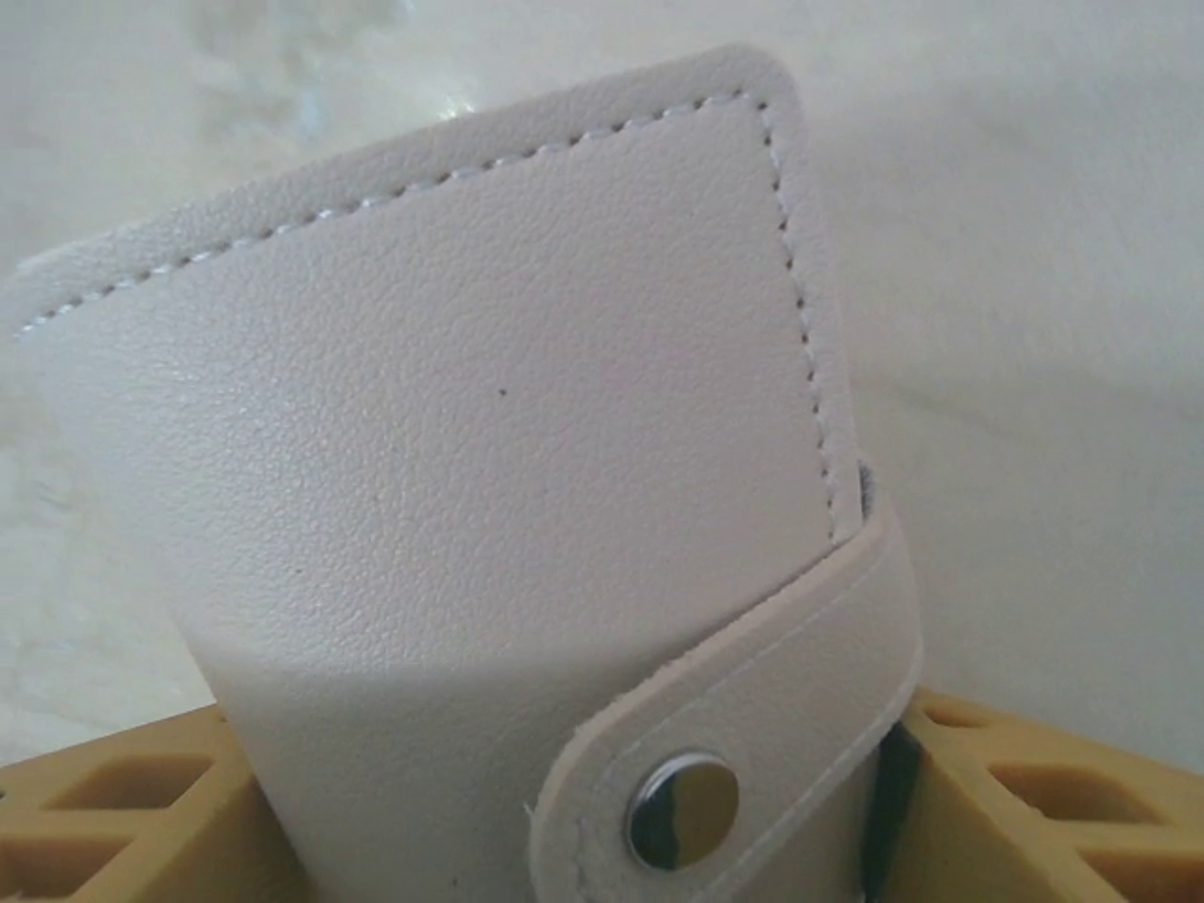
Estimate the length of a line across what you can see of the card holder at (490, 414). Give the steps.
Actual span ~ 5.9 cm
Opposite edges: (183, 633), (860, 456)
Span in pixels = sqrt((860 - 183)**2 + (633 - 456)**2) = 700 px
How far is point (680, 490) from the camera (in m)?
0.060
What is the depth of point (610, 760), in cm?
5.6
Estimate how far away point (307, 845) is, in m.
0.065
